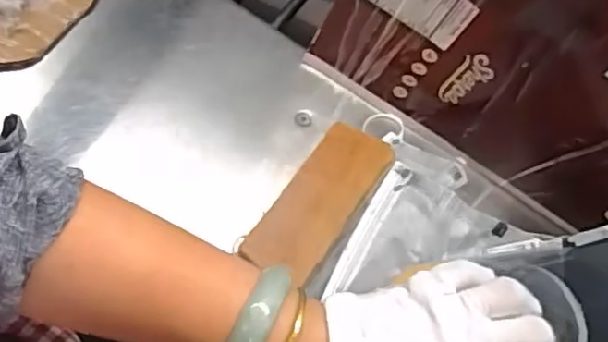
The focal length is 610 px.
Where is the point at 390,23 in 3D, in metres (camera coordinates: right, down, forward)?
(0.057, -0.104, 0.476)

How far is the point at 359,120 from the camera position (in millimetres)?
542

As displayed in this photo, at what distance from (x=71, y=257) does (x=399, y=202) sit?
23.8cm

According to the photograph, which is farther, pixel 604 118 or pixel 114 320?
pixel 604 118

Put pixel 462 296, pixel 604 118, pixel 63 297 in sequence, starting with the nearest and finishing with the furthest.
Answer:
pixel 63 297, pixel 462 296, pixel 604 118

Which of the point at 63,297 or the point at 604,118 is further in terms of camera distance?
the point at 604,118

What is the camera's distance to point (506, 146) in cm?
50.7

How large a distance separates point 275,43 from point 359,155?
0.13m

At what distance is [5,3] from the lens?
48.1 centimetres

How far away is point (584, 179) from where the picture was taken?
497 mm

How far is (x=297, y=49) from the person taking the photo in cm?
55.3

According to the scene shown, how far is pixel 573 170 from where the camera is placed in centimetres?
49.1

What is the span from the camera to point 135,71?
1.656ft

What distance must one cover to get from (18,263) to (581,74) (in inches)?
13.95

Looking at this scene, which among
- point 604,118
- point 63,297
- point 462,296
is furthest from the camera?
point 604,118

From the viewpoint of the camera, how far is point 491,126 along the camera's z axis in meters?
0.50

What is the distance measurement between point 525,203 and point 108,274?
0.37m

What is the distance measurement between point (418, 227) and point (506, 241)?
0.213ft

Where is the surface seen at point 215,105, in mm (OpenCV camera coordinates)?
(-75, -53, 509)

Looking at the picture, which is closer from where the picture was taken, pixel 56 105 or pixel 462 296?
pixel 462 296

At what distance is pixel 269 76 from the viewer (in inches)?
21.02

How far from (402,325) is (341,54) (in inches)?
10.45

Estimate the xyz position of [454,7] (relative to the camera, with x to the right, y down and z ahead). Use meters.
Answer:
(0.092, -0.103, 0.438)
